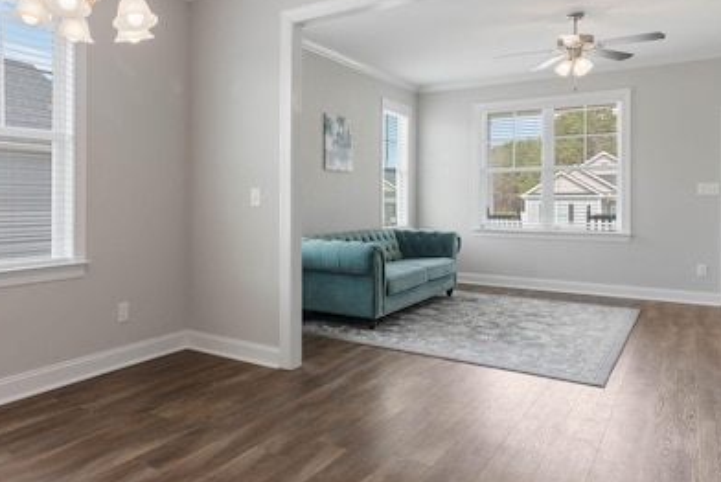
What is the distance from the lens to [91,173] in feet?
11.1

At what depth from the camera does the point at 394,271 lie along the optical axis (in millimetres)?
5366

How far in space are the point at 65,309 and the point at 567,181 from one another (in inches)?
248

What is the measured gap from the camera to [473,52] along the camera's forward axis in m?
6.44

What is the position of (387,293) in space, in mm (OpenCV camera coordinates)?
(210, 479, 5164)

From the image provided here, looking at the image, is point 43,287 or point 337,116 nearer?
point 43,287

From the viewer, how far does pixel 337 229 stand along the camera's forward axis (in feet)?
21.3

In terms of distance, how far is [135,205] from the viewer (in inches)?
146

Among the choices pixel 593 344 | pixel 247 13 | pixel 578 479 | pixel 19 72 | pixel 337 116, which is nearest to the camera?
pixel 578 479

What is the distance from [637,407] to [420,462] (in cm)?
153

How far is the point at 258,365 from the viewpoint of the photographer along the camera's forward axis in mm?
3831

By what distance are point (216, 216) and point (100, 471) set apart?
219cm

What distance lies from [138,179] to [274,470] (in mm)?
2303

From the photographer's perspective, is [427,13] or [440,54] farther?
[440,54]

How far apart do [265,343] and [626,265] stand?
16.8ft

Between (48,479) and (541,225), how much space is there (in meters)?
6.77

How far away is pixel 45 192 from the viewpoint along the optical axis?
3.18 meters

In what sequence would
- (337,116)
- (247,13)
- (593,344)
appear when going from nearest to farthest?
(247,13) < (593,344) < (337,116)

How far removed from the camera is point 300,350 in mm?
3940

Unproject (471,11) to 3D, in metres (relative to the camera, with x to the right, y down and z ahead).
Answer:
(0.89, -1.92, 5.03)

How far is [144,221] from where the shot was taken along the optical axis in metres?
3.78

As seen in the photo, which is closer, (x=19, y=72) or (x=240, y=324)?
(x=19, y=72)

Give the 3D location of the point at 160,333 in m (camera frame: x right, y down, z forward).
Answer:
(-1.48, 0.69, 3.95)
